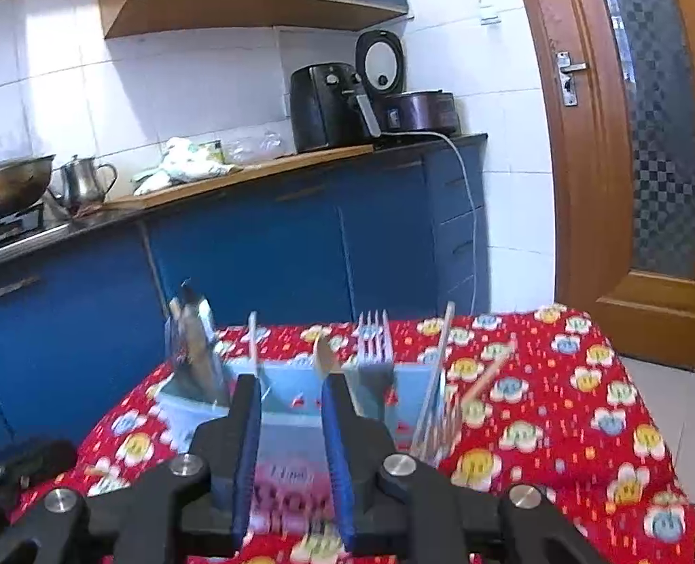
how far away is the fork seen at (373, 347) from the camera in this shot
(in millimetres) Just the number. 287
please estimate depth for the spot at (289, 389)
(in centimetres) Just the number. 29.9
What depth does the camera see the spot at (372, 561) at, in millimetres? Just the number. 231
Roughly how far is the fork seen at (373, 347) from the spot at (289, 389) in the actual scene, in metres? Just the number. 0.070
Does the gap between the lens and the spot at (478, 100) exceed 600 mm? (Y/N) Y
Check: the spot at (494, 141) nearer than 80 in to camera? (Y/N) Y
